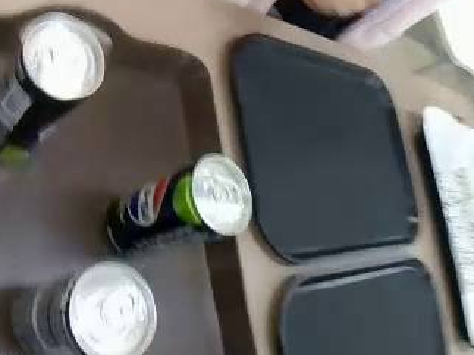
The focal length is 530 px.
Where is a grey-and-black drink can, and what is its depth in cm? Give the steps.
Pixel: (201, 204)
Edges: (162, 179), (192, 240)
Span in pixels = sqrt((192 - 162)**2 + (240 - 179)**2) = 68 px
Real span ~ 4.5 cm
Depth = focal length * real span / span in pixels = 530 * 4.5 / 68 = 35.1 cm
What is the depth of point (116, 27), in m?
0.409
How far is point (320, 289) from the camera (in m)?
0.581
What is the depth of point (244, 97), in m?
0.553
